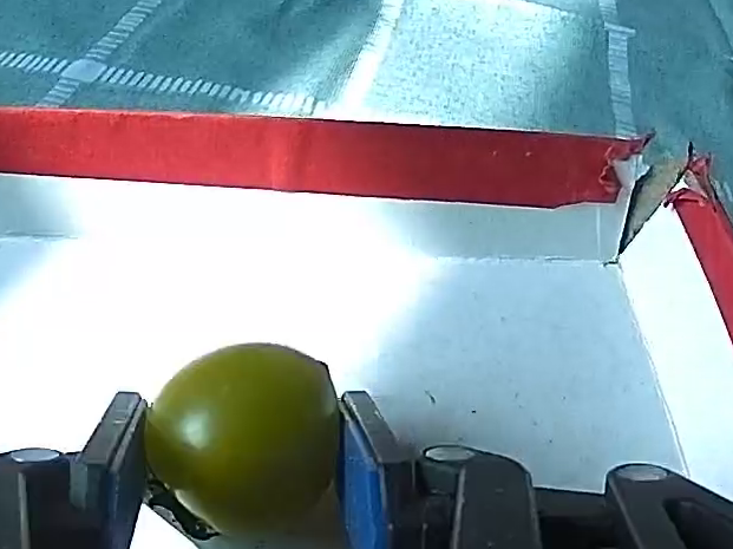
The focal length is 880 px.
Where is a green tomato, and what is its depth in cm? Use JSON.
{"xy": [241, 437], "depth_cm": 12.6}
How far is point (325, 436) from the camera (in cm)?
13.1
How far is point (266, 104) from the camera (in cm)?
27.9
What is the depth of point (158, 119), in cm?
20.6
